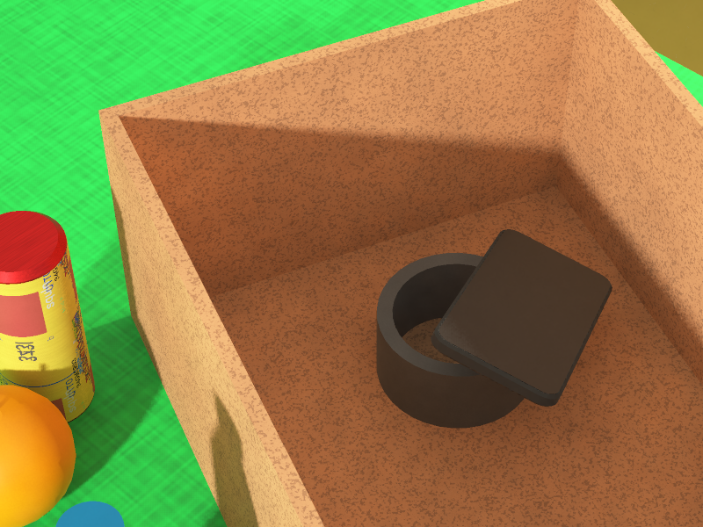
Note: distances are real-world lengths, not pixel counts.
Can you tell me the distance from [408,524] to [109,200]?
0.318m

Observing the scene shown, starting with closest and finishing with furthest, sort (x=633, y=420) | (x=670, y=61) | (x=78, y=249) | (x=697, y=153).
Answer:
(x=697, y=153)
(x=633, y=420)
(x=78, y=249)
(x=670, y=61)

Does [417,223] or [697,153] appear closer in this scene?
[697,153]

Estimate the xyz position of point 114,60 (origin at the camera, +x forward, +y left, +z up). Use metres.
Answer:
(1.186, 0.169, 0.145)

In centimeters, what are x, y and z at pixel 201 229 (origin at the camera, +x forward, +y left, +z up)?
(98.4, 8.9, 2.0)

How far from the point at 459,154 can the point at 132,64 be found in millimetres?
280

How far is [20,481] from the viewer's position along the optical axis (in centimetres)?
87.3

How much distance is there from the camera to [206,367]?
2.709 ft

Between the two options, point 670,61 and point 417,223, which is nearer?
point 417,223

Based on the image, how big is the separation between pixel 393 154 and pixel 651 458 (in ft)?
0.779

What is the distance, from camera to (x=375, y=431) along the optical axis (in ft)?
3.145

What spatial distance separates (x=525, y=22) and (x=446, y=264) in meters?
0.150

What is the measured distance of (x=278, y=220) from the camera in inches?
39.60

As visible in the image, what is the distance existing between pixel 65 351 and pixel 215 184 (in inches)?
5.15

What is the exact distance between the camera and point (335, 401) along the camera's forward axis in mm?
973

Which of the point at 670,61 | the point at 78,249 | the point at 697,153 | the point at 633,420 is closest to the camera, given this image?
the point at 697,153

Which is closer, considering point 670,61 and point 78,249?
point 78,249

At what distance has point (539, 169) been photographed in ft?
3.525

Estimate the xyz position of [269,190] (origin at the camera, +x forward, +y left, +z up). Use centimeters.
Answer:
(98.4, 4.9, 4.3)

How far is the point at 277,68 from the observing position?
92.0 cm

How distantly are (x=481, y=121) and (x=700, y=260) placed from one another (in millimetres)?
168

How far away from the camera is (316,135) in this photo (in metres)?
0.968

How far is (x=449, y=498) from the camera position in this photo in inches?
36.50
